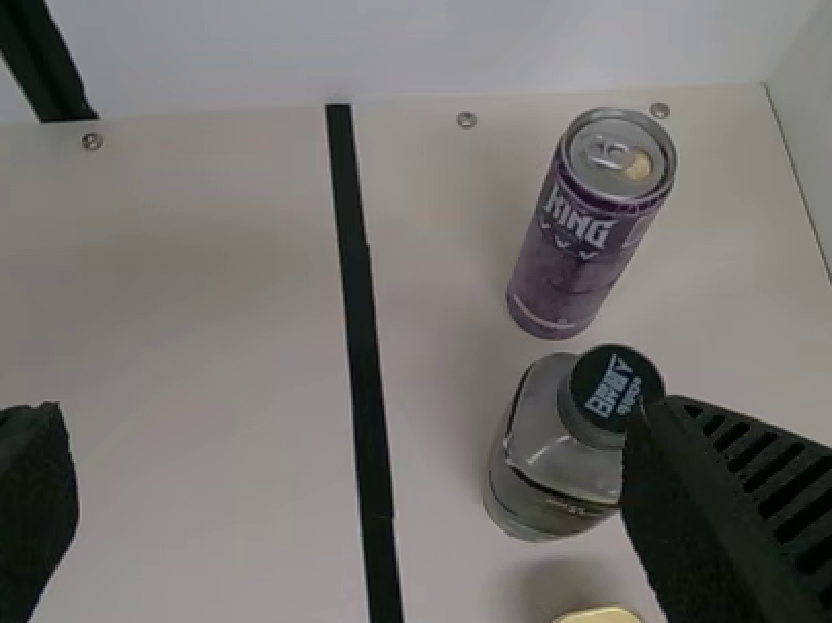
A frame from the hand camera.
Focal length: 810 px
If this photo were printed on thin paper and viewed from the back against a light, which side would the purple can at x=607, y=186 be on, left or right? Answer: left
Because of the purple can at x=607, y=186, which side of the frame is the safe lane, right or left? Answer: left
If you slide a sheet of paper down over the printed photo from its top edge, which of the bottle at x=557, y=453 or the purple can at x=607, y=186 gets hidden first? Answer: the purple can
